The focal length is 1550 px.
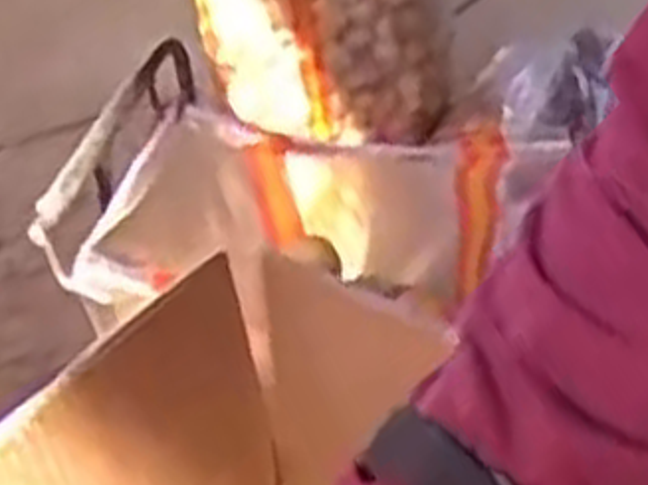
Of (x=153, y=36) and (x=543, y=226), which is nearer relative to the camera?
(x=543, y=226)

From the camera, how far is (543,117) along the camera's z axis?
1129 mm

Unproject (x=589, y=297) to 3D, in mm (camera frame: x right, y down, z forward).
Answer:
(71, 15, 416)

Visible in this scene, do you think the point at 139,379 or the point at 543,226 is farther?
the point at 139,379

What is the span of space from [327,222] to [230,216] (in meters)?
0.726

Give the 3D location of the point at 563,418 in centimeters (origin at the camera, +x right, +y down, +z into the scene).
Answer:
(6.3, 4.6, 40.7)

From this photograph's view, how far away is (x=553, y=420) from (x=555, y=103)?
0.752 metres

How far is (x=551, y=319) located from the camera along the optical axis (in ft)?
1.363

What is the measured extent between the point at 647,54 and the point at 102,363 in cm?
35.6

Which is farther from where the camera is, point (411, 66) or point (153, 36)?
point (153, 36)

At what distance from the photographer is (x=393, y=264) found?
1420 millimetres

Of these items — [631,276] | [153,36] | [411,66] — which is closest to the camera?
[631,276]

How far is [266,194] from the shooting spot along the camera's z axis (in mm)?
1086

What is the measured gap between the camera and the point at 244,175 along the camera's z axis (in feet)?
3.505

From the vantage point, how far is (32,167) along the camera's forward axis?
78.16 inches

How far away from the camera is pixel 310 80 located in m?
1.651

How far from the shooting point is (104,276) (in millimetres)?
887

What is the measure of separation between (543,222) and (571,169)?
19 mm

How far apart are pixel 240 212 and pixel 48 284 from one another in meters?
0.759

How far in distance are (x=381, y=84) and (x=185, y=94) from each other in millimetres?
716

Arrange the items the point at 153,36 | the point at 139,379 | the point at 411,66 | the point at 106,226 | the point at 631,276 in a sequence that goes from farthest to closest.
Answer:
the point at 153,36, the point at 411,66, the point at 106,226, the point at 139,379, the point at 631,276

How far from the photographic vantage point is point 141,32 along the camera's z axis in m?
2.412

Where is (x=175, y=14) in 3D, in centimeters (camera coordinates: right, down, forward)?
(-23.9, -36.7, 248.6)
